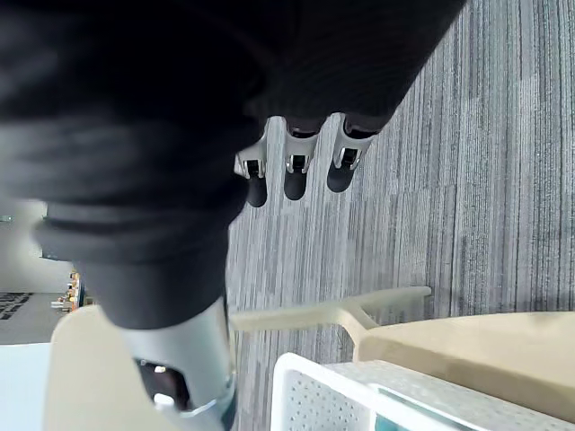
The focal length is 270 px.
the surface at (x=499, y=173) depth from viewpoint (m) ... 0.557
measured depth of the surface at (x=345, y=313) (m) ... 0.480
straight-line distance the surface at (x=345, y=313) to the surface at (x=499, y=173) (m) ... 0.438
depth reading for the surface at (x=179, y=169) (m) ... 0.050
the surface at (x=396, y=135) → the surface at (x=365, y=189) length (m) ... 0.174
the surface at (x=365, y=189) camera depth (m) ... 0.832
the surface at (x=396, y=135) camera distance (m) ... 0.759
